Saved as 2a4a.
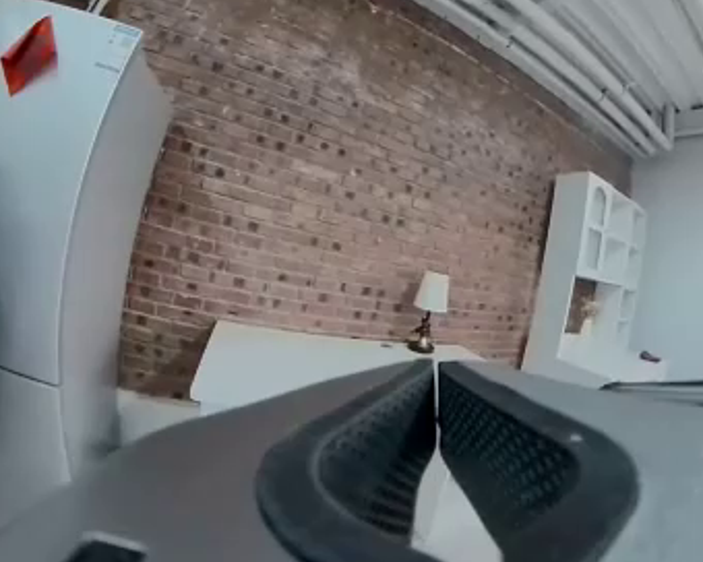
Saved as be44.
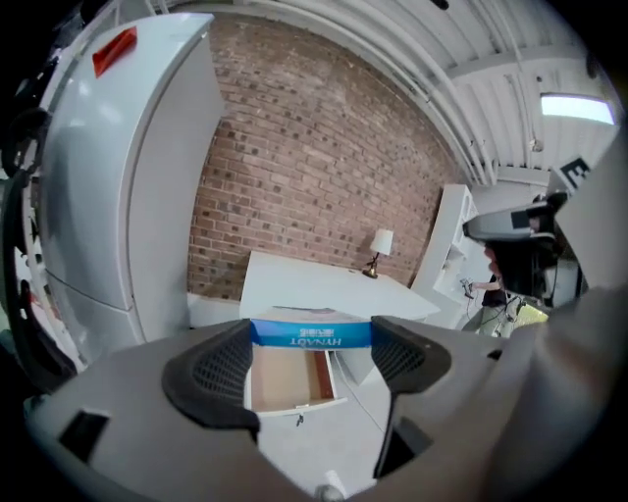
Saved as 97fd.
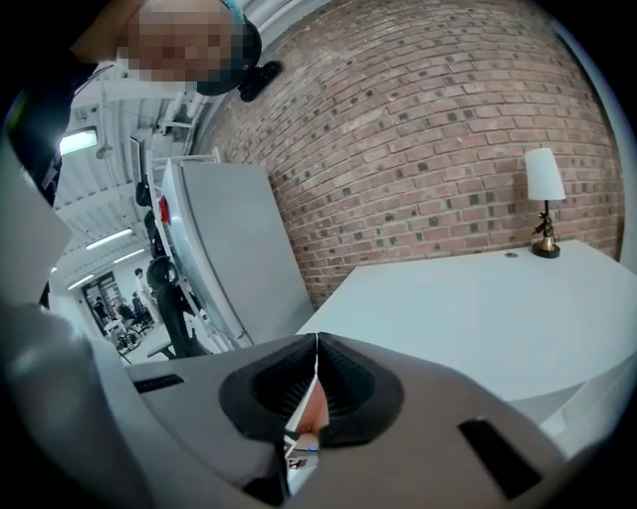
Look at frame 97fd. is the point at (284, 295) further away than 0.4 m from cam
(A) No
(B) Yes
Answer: B
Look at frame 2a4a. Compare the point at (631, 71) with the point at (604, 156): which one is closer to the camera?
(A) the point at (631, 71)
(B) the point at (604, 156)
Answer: A
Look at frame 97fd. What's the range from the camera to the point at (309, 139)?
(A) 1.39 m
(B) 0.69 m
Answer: B
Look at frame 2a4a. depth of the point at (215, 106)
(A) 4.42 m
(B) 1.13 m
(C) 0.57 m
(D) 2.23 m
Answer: B
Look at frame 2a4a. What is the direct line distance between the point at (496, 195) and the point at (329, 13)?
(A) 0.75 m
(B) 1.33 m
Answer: B
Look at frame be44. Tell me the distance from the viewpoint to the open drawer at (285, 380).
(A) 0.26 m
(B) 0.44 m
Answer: B
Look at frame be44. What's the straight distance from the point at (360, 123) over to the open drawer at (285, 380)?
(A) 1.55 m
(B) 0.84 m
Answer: A
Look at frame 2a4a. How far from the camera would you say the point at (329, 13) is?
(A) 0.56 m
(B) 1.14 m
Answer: B
